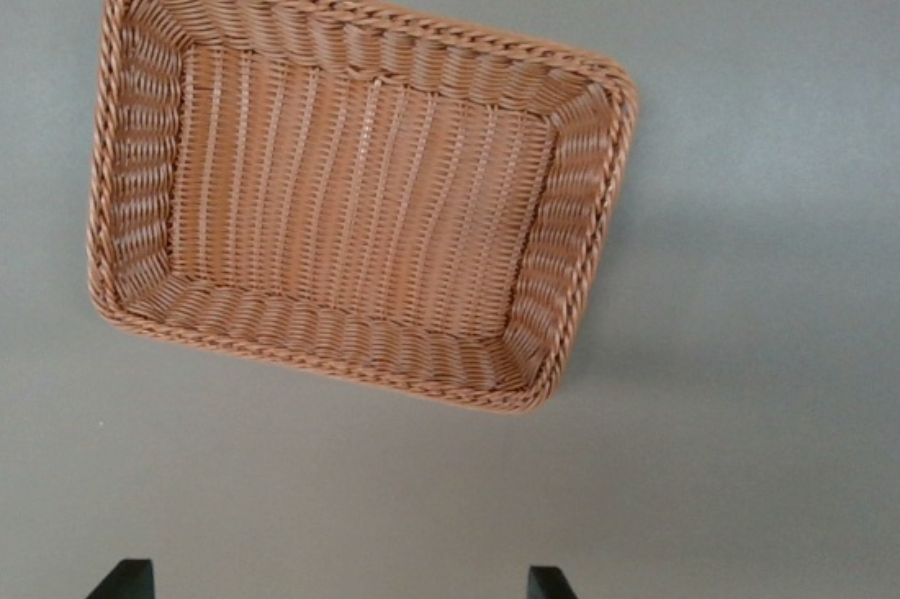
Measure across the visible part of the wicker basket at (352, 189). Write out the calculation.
True size ~ 34.1 cm
Edge pixels: (97, 131), (601, 246)
Size in the image = sqrt((601 - 97)**2 + (246 - 131)**2) = 517 px
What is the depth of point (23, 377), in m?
0.533
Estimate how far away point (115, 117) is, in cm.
41.2
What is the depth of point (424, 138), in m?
0.459
